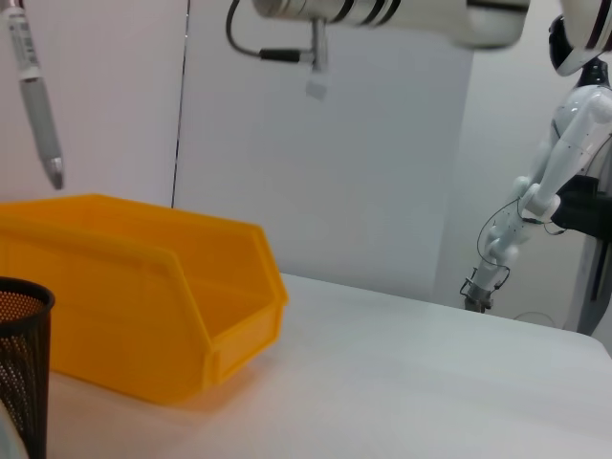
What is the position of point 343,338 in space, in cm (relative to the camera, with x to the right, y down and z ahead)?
(4.6, 11.1, 61.0)

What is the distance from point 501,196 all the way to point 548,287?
0.376 m

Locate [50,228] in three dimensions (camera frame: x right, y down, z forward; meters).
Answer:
(-0.180, -0.003, 0.423)

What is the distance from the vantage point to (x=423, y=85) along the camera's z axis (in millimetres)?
787

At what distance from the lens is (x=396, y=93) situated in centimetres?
79.7

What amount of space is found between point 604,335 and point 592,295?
12.9 cm

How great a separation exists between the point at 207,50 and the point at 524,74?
1.645m

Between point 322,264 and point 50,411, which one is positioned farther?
point 322,264

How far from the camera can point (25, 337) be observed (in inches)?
11.77

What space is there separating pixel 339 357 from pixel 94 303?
0.240 m

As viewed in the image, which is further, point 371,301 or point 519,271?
point 519,271

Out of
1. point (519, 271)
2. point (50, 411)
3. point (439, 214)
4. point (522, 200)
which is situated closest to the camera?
point (50, 411)

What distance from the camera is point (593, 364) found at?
62.8 cm

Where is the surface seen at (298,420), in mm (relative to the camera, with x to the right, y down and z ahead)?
(-1, 140, 434)

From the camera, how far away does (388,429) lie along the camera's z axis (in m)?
0.437

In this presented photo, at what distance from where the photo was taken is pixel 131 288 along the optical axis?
1.350 ft

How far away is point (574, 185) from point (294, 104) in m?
1.377

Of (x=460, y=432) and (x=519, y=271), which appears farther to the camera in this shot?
(x=519, y=271)

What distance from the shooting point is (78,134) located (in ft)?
2.128

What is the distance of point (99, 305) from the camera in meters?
0.425

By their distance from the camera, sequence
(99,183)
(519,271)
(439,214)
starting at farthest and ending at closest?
1. (519,271)
2. (439,214)
3. (99,183)

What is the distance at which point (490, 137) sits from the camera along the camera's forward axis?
87.58 inches

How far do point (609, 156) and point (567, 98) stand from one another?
229mm
